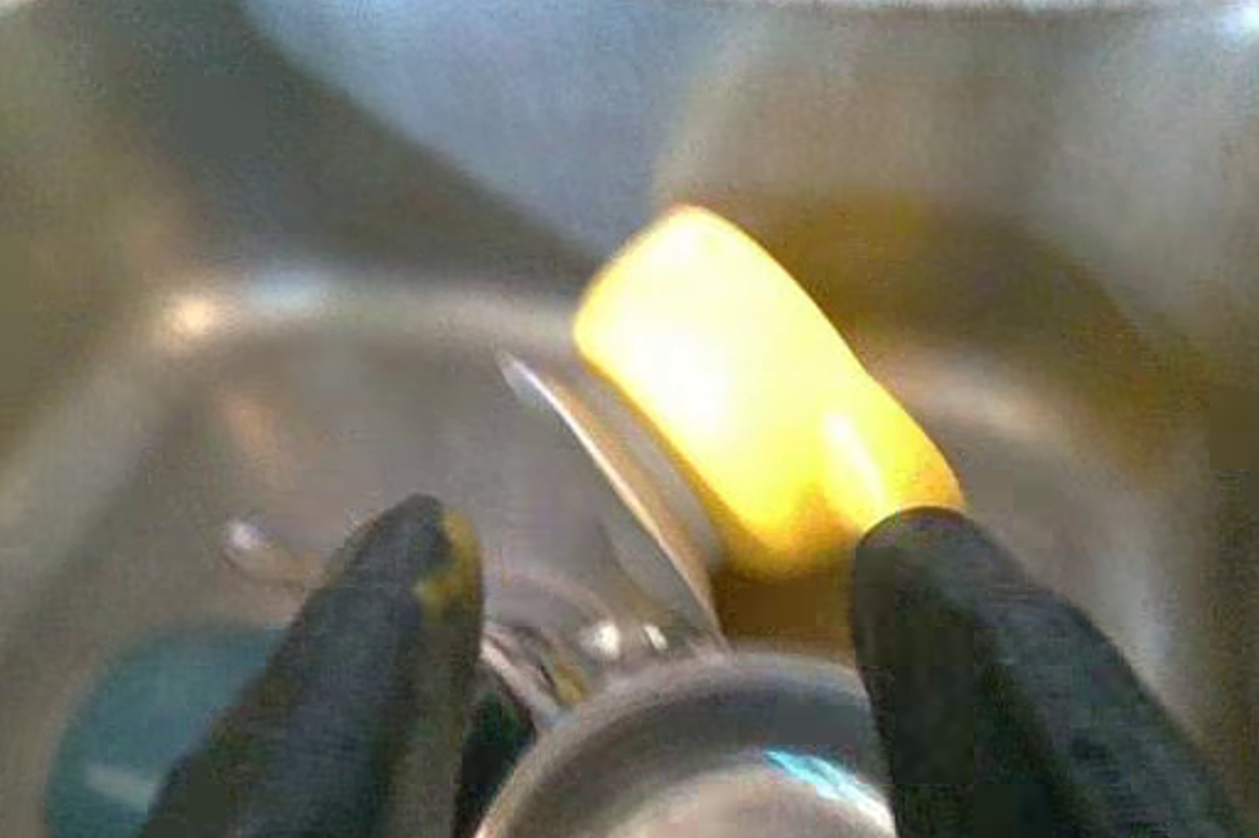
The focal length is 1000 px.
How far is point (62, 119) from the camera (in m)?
0.31
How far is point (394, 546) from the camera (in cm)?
8.6
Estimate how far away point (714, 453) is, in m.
0.24
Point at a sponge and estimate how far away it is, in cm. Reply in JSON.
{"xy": [790, 441], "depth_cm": 23.0}
